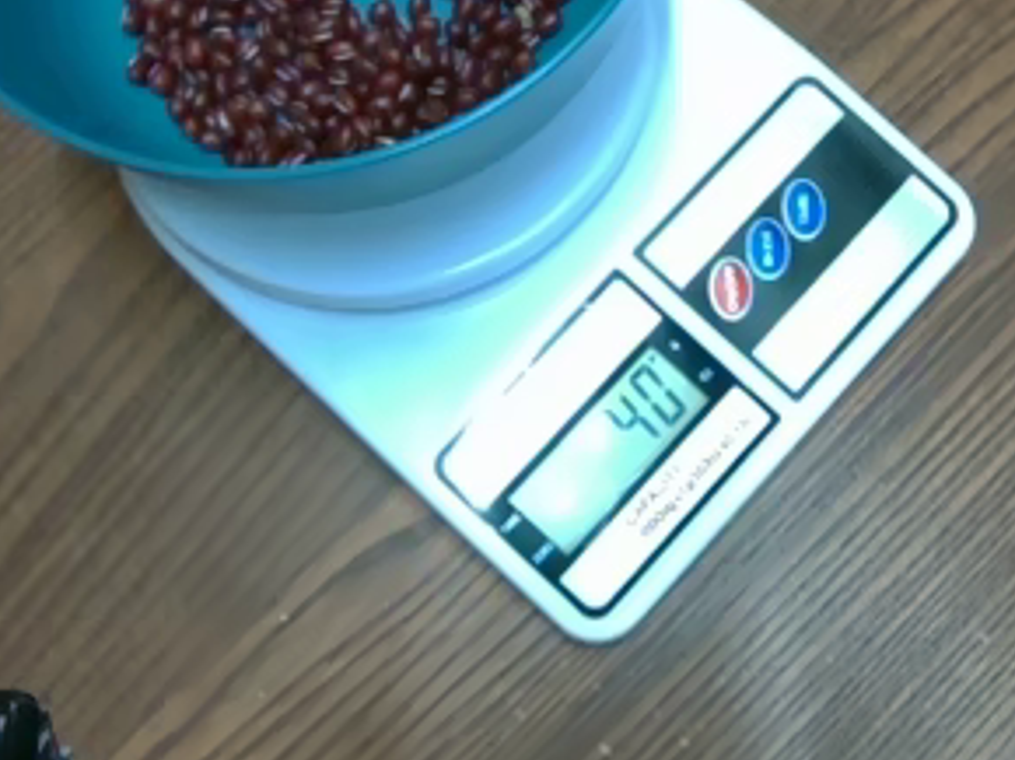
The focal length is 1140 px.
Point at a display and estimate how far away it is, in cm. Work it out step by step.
Location: (631, 425)
Edge pixels: (540, 526), (681, 370)
Size in pixels = √((681 − 540)² + (526 − 370)²) = 210 px
Real size ≈ 5.1 cm
Distance from the camera = focal length × real size ÷ size in pixels = 1140 × 5.1 ÷ 210 = 27.7 cm
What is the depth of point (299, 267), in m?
0.27
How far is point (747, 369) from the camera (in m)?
0.28
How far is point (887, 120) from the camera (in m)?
0.32
